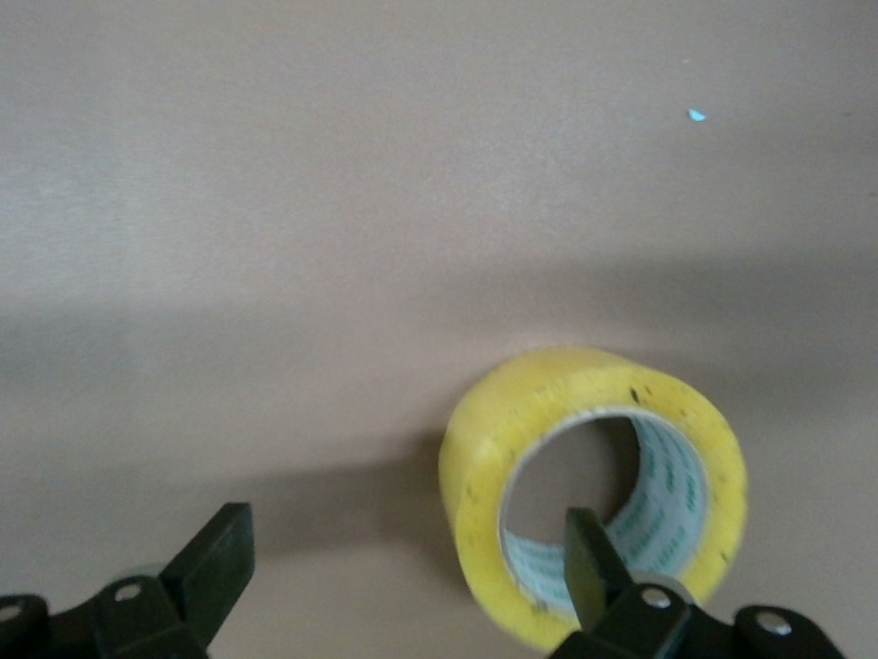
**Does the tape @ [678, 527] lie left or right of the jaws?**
right

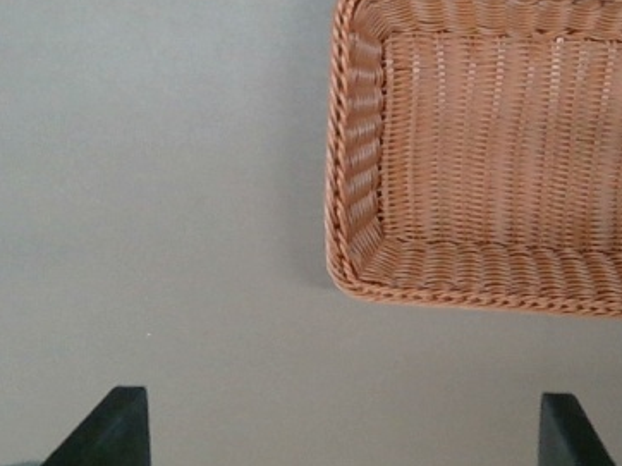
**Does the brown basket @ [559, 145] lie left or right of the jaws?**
right

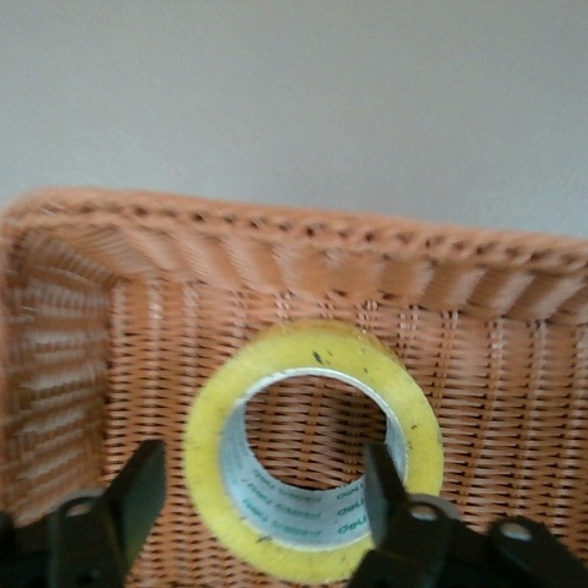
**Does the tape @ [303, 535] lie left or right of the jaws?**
right

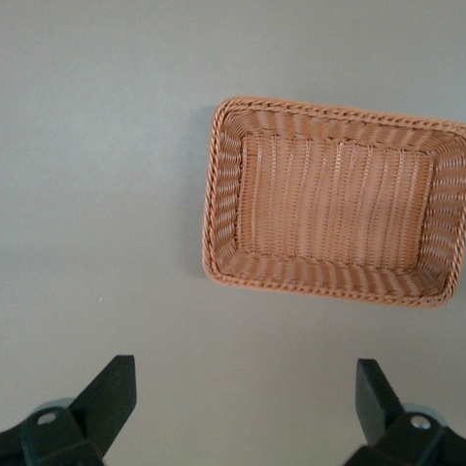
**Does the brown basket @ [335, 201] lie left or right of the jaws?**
right

